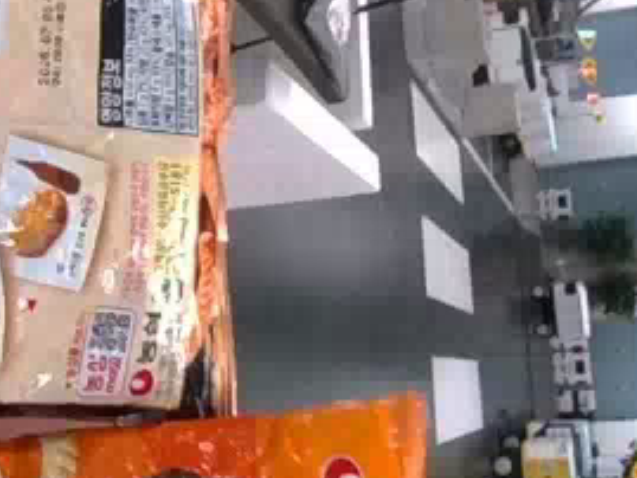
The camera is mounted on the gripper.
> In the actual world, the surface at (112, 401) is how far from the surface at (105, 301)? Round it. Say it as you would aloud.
Three centimetres
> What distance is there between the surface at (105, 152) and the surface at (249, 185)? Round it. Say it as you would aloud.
Two hundred two centimetres
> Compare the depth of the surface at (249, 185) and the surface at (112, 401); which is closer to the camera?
The surface at (112, 401)
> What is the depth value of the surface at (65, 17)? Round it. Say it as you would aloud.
Twenty-five centimetres
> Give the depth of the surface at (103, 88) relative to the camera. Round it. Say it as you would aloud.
Twenty-five centimetres
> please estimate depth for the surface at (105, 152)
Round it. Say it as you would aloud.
Twenty-five centimetres
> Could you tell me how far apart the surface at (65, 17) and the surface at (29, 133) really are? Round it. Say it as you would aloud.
Three centimetres
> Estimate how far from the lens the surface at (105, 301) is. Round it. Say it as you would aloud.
Twenty-five centimetres
